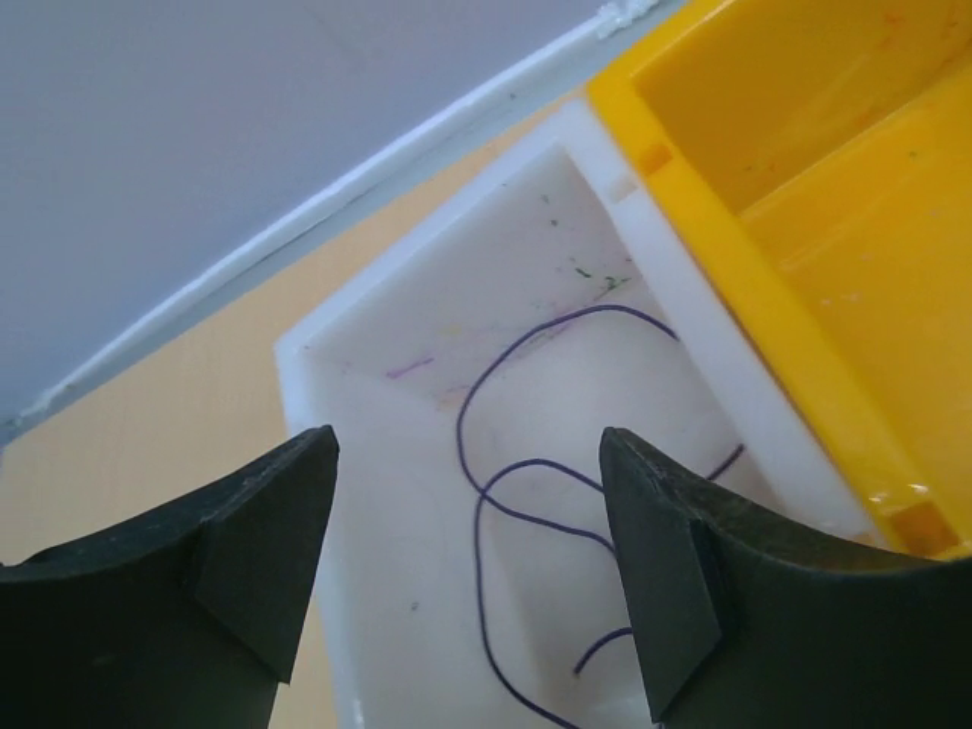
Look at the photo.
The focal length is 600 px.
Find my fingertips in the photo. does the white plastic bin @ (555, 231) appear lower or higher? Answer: higher
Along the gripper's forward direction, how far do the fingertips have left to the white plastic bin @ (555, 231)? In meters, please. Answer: 0.07 m
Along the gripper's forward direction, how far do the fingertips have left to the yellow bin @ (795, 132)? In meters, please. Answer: 0.08 m
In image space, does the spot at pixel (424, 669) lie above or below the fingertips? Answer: below
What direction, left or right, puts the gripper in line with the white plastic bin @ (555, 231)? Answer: right
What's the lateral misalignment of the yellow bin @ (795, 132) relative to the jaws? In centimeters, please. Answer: 10 cm to the right
